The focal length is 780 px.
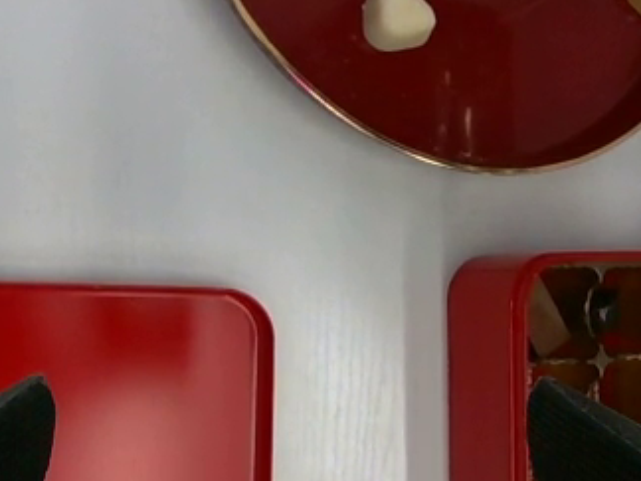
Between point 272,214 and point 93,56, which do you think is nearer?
point 93,56

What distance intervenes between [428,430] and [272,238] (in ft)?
0.395

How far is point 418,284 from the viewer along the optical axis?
371mm

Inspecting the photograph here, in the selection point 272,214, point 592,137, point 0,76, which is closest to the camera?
point 0,76

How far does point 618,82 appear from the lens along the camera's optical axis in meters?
0.413

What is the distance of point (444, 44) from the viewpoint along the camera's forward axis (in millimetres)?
378

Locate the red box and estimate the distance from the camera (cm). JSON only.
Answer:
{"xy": [487, 416], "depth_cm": 34.6}

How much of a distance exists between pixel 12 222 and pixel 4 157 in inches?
1.01

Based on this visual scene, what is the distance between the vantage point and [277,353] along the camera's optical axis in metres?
0.344

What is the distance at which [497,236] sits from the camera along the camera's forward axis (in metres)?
0.389

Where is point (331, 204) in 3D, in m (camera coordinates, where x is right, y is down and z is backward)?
(0.005, -0.016, -0.357)

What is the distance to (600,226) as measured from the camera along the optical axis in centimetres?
41.3

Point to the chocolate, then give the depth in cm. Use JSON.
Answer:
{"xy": [398, 14], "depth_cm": 35.1}

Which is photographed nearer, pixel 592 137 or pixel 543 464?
pixel 543 464

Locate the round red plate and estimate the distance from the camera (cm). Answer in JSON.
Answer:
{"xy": [562, 60], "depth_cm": 40.2}

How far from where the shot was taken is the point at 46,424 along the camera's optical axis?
14.3 centimetres

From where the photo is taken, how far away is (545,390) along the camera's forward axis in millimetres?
140

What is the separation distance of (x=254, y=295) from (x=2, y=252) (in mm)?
105

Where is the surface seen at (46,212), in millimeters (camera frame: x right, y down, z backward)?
(-110, -11, -311)
